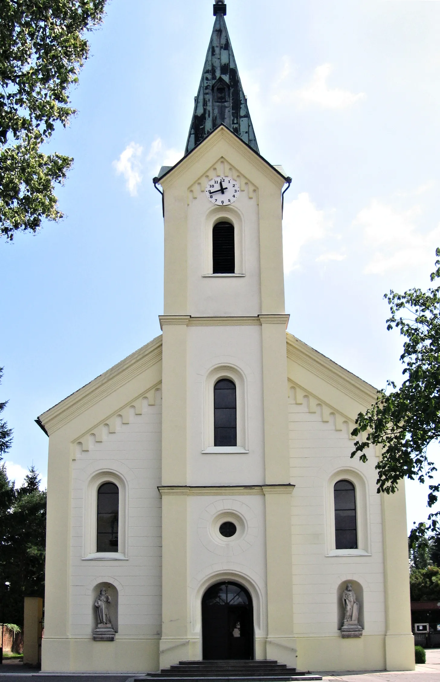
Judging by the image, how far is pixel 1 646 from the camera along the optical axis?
27.7m

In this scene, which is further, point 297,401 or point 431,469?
point 297,401

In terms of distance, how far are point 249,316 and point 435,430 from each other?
8.90 metres

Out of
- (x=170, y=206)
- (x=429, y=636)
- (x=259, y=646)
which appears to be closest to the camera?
(x=259, y=646)

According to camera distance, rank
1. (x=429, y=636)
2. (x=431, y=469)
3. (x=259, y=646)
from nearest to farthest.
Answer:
(x=431, y=469)
(x=259, y=646)
(x=429, y=636)

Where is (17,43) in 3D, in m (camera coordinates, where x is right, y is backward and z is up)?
(-4.11, -16.38, 6.03)

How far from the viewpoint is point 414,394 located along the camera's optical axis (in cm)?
1612

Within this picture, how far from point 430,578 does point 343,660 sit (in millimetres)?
23920

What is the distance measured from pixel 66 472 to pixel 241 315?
6.82m

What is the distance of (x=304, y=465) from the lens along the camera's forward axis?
23.2 metres

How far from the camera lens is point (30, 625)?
24859 mm

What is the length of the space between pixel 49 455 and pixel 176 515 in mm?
4204

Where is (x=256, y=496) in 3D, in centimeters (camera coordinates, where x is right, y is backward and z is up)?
(102, -2245, -432)

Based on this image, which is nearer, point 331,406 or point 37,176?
point 37,176

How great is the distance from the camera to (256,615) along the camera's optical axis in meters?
21.6

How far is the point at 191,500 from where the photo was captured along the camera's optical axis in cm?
2242

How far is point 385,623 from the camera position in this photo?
2208cm

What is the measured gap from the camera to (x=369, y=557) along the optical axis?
22.5m

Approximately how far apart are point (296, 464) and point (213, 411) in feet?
9.30

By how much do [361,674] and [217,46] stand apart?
2140cm

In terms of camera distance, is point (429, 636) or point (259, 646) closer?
point (259, 646)

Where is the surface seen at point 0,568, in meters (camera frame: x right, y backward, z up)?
(-11.67, -42.94, -12.07)

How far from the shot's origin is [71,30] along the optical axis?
55.9 feet
